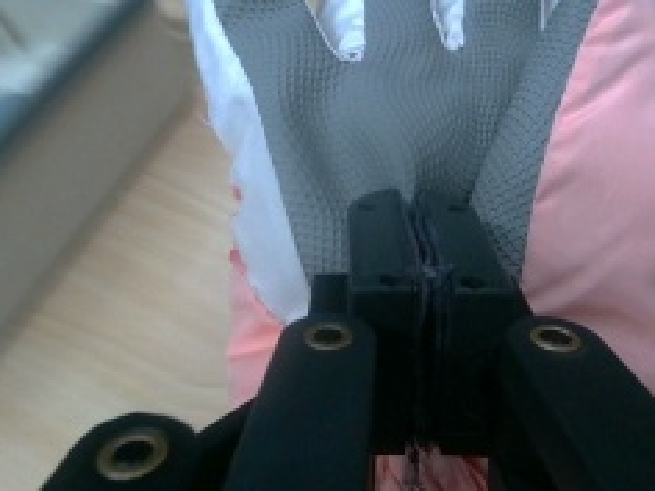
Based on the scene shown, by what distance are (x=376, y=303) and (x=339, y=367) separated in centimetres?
1.4

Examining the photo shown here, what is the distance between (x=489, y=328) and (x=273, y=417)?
32 millimetres

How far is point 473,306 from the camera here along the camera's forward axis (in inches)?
3.03

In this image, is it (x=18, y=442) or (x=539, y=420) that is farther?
(x=18, y=442)

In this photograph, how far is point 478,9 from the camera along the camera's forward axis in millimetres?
153

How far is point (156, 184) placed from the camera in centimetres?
34.3

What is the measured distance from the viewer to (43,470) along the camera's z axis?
0.27m

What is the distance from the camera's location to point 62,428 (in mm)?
275

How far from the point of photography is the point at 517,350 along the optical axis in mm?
69

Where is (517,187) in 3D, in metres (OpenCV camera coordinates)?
(0.037, -0.012, 0.117)

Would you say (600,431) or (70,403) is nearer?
(600,431)

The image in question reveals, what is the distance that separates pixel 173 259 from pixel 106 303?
3.9 centimetres

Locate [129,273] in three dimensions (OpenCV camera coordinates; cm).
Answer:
(-10.1, 1.4, 31.3)

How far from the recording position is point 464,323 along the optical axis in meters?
0.08

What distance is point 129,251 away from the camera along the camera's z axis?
1.055 feet

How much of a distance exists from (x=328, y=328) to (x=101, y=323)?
0.25m

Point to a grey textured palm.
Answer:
(412, 92)

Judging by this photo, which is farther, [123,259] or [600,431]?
[123,259]
